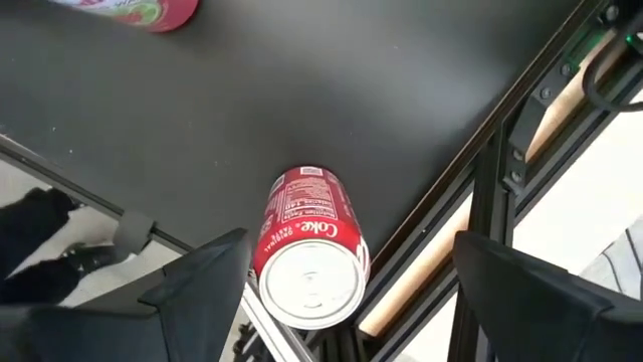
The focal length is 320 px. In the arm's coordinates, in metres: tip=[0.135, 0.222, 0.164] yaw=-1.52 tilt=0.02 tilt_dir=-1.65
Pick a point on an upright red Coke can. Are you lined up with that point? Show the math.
Upright red Coke can: pixel (305, 246)
Where the gripper would land: (329, 133)
Offset right in the picture ≈ -0.018 m
Offset up in the picture ≈ -0.032 m
Picture right, in the arm's axes = (cos(yaw), sin(yaw)) = (cos(-1.52), sin(-1.52)) = (0.051, -0.999)
Picture up, in the arm's axes = (-sin(yaw), cos(yaw)) = (0.999, 0.051)
Move = offset right × picture right + offset up × picture up = -0.018 × (0.051, -0.999) + (-0.032) × (0.999, 0.051) = (-0.033, 0.016) m
New position = tip + move = (0.135, 0.222) + (-0.033, 0.016) = (0.102, 0.238) m
Distance to move = √((-0.033)² + 0.016²) = 0.037 m
Lined up (within 0.02 m)? 0.037 ≥ 0.02, so no
